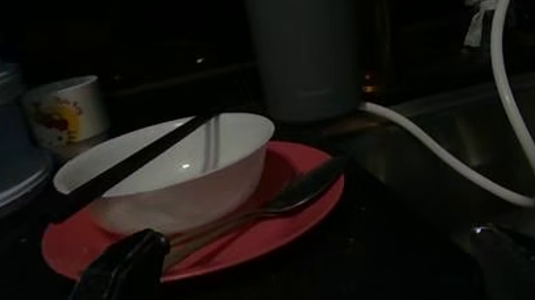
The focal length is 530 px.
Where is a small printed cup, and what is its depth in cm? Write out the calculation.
Position in the image: (65, 109)
Edges: (32, 128), (104, 108)
Size in pixels = sqrt((104 - 32)^2 + (128 - 108)^2) = 75 px
Actual size: about 7.7 cm
Distance from the camera = focal length * actual size / size in pixels = 530 * 7.7 / 75 = 54.4 cm
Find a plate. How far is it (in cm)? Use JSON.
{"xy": [71, 246], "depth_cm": 35.2}
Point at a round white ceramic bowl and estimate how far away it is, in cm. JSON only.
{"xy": [206, 175], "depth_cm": 31.8}
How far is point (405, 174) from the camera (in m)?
0.610
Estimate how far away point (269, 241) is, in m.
0.319
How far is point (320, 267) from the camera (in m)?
0.294
